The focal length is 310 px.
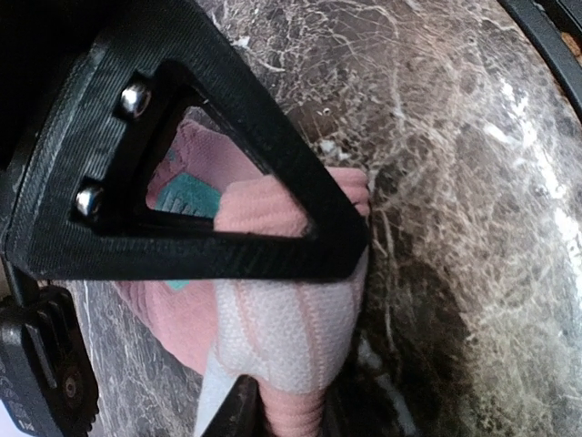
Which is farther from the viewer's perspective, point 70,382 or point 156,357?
point 156,357

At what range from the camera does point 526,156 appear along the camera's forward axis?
2.63 inches

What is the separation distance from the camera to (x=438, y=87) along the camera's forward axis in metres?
0.083

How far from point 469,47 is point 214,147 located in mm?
102

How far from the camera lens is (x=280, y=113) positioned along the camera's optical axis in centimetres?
6.2

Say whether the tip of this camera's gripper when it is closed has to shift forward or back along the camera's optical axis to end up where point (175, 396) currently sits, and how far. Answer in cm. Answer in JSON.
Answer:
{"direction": "forward", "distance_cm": 5.6}

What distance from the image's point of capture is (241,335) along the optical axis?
7.4cm

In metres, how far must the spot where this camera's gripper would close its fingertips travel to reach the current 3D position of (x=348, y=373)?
0.019

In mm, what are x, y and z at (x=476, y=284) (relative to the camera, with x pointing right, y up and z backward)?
(53, -18, -73)

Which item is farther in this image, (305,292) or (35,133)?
(305,292)

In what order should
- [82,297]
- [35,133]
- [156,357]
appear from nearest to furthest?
[35,133] < [156,357] < [82,297]

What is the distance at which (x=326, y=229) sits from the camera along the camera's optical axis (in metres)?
0.072

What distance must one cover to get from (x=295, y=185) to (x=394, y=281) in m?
0.045

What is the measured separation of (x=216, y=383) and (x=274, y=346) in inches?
1.25

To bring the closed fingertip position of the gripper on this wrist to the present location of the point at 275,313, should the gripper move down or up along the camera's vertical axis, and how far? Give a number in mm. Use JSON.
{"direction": "up", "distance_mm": 31}

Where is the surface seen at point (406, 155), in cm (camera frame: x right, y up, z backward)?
(3.8, 2.0, -8.9)

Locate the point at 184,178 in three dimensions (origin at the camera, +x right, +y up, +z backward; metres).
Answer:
(-0.042, 0.017, -0.128)

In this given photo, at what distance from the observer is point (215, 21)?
0.156 meters

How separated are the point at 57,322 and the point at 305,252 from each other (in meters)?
0.075

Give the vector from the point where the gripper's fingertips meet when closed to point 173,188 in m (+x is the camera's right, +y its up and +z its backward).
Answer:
(-0.050, 0.067, -0.036)

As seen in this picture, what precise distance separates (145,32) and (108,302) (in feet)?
0.701

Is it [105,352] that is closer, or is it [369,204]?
[369,204]

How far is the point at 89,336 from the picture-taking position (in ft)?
0.763

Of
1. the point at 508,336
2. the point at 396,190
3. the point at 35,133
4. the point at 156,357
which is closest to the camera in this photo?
the point at 35,133

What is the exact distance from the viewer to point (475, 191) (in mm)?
76

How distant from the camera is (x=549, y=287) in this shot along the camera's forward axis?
60mm

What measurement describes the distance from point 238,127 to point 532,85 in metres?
0.084
